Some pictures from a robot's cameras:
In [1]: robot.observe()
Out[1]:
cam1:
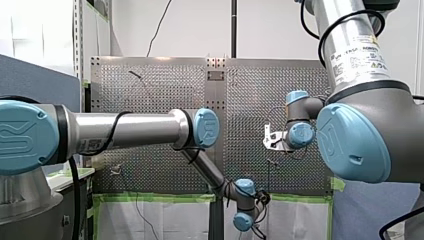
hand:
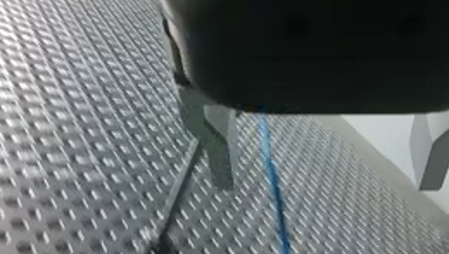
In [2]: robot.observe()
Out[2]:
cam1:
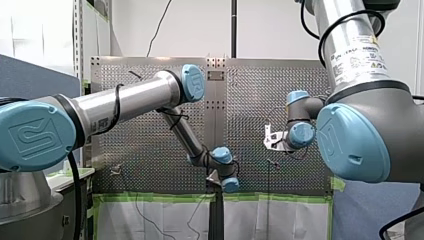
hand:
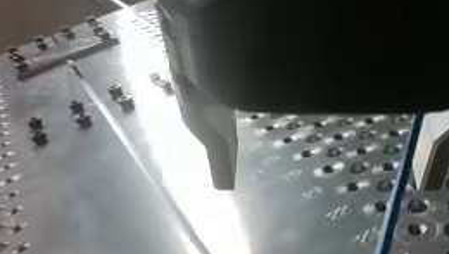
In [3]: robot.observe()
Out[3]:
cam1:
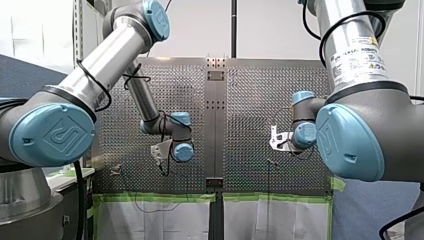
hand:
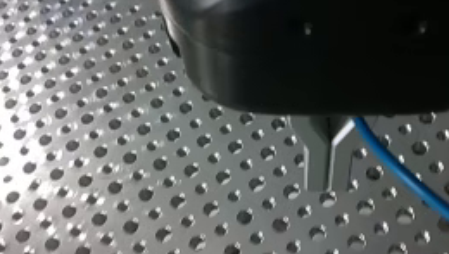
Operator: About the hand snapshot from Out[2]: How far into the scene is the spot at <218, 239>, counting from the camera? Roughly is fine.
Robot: 222 mm
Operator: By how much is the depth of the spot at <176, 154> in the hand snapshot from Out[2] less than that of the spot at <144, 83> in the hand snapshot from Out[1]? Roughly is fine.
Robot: 268 mm
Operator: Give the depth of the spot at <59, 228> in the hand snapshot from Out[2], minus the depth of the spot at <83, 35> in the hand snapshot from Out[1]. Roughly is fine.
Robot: -346 mm
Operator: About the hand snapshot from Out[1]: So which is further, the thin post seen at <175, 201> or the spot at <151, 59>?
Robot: the spot at <151, 59>
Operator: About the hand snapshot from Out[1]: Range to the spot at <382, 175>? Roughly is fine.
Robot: 618 mm
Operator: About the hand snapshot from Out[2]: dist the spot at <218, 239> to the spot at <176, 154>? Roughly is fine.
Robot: 86 mm
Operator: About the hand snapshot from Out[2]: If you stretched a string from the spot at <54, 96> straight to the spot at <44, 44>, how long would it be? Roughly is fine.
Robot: 162 mm
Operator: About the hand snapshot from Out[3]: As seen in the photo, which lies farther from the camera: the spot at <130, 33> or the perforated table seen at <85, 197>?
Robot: the spot at <130, 33>
